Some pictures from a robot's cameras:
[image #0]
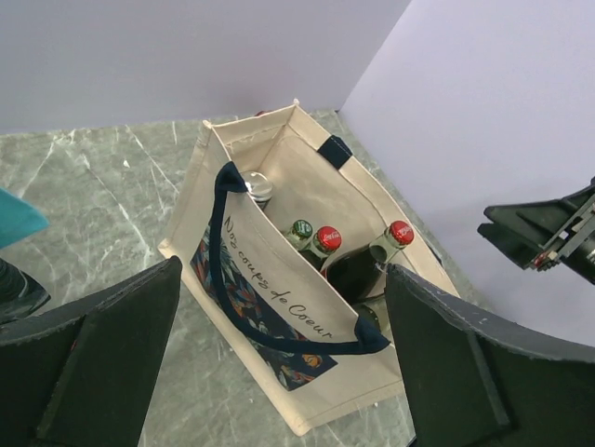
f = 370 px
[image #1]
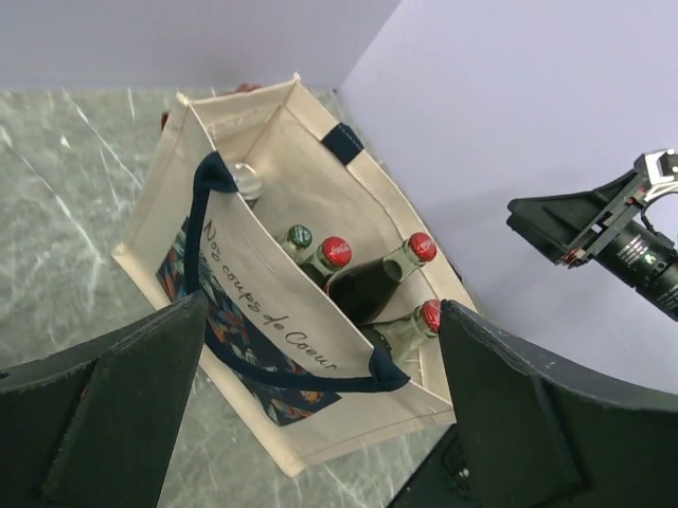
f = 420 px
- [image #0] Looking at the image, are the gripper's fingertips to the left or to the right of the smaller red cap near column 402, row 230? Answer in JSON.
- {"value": "left"}
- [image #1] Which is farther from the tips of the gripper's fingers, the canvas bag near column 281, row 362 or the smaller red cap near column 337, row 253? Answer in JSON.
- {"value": "canvas bag"}
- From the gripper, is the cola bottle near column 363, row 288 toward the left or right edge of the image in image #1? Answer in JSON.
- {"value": "right"}
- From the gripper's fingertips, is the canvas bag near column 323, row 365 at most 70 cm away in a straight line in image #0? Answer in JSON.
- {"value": true}
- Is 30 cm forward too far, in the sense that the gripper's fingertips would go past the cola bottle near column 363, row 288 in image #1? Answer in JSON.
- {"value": true}
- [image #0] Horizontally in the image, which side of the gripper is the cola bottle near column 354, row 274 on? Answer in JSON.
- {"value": "right"}
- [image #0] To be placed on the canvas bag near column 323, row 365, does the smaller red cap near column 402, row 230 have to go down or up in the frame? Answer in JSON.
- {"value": "down"}
